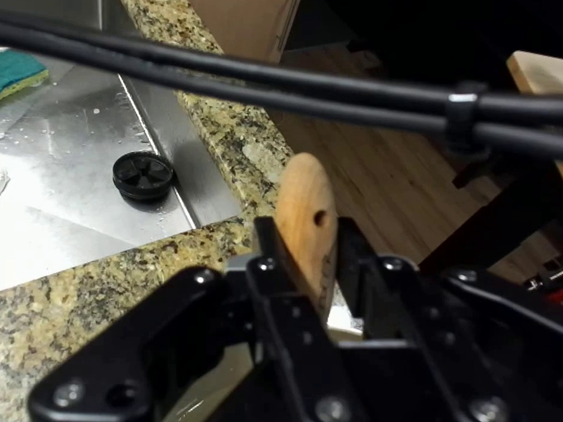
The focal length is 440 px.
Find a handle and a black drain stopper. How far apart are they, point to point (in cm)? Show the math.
Handle: pixel (306, 211), depth ~ 15.4 cm
Black drain stopper: pixel (144, 173), depth ~ 62.4 cm
Difference in the image plane ~ 15.5 cm
Depth difference = 62.4 - 15.4 = 47.0 cm
Straight-line distance = sqrt(difference in the image plane**2 + depth difference**2) = sqrt(15.5**2 + 47.0**2) = 49.5 cm
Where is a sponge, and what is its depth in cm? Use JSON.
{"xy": [8, 71], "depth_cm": 68.9}
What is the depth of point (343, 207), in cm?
161.4
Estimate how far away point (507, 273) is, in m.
1.575
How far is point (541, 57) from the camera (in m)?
0.722
